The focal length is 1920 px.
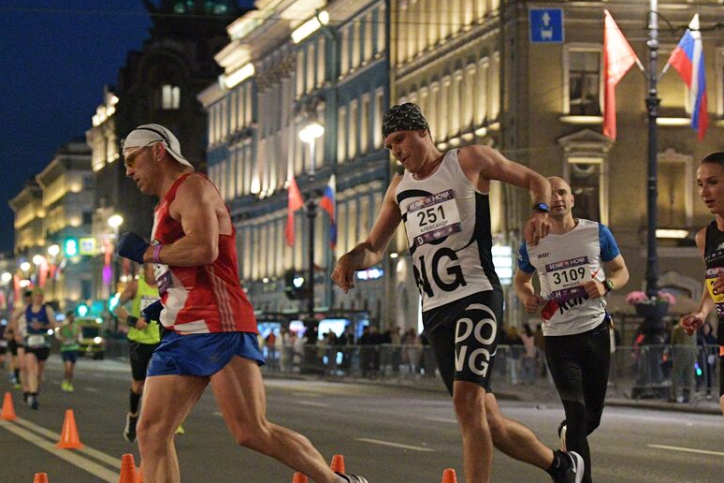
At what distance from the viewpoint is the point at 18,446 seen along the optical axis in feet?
60.6

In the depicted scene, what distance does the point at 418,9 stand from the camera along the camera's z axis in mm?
68643

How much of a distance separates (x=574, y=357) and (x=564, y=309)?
29 centimetres

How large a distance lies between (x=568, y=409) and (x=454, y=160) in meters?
2.26

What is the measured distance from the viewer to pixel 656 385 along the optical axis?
112 feet

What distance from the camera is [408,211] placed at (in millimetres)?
9423

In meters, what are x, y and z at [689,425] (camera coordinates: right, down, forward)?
(4.33, 2.43, 25.20)

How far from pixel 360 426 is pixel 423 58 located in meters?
44.7

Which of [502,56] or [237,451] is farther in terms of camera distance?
[502,56]

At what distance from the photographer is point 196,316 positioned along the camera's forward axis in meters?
8.69

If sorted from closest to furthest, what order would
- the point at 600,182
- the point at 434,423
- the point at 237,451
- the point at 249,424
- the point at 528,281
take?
the point at 249,424, the point at 528,281, the point at 237,451, the point at 434,423, the point at 600,182

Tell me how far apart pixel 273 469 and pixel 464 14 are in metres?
48.8

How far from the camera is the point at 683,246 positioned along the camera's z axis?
185 feet

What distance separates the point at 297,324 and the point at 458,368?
218ft

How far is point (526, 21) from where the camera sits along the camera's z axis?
187 feet

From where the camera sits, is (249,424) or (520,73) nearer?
(249,424)

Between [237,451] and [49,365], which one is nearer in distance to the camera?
[237,451]

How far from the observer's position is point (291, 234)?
220 ft

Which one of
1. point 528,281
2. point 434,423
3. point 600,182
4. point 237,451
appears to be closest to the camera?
point 528,281

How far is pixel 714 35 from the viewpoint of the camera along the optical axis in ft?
185

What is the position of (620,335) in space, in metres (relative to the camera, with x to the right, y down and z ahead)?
(6.91, 2.51, 51.03)

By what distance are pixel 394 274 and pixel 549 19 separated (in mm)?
22601

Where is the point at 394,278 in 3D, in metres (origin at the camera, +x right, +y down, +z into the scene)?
(1.17, 1.34, 69.57)
